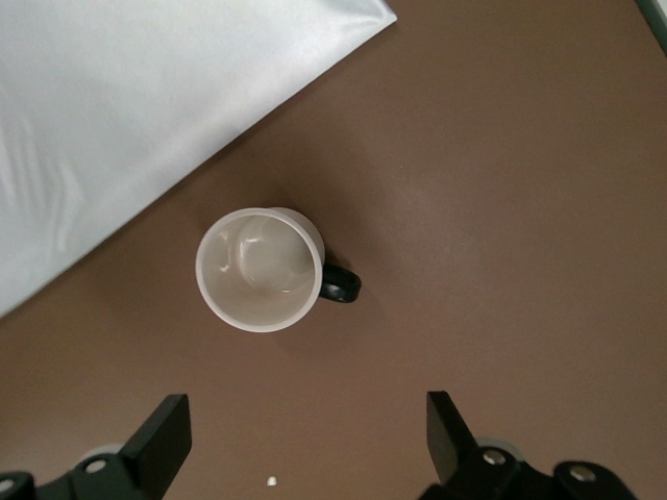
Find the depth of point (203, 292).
31.0 centimetres
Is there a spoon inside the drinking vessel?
No, there is not.
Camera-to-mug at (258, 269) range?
38.5 centimetres
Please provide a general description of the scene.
A white mug with a black handle rests on a plain brown surface, viewed from above. A shiny, silvery-white sheet covers the upper left corner, and a tiny white speck lies near the bottom. Two black gripper fingers extend into view from the lower edge.
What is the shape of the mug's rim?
It is round.
